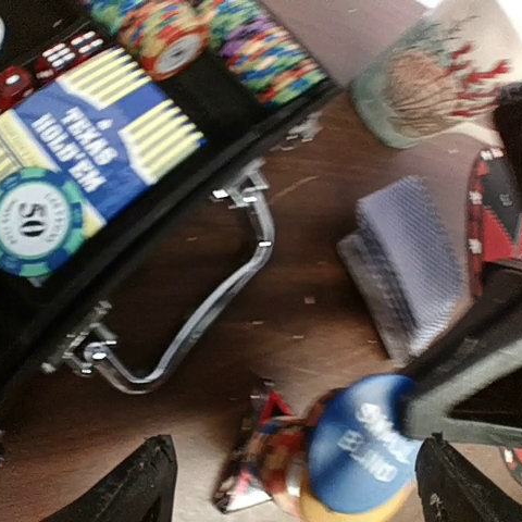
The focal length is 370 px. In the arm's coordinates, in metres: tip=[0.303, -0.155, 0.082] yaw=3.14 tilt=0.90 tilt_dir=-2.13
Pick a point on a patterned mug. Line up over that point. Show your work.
Patterned mug: pixel (436, 82)
Spot straight below the gripper: (296, 458)
Gap right in the image ≈ 0.108 m
Gap up in the image ≈ 0.200 m
Image right, in the arm's axes = (cos(yaw), sin(yaw)) = (cos(3.14), sin(3.14)) = (-1.000, 0.002)
Image up, in the arm's axes = (-sin(yaw), cos(yaw)) = (-0.002, -1.000)
Move = gap right × image right + gap up × image up = 0.108 × (-1.000, 0.002) + 0.200 × (-0.002, -1.000) = (-0.108, -0.200) m
Target = tip + move = (0.303, -0.155) + (-0.108, -0.200) = (0.195, -0.355) m
Length of the move = √((-0.108)² + (-0.200)²) = 0.227 m
Lined up already (within 0.02 m)? 0.227 ≥ 0.02, so no
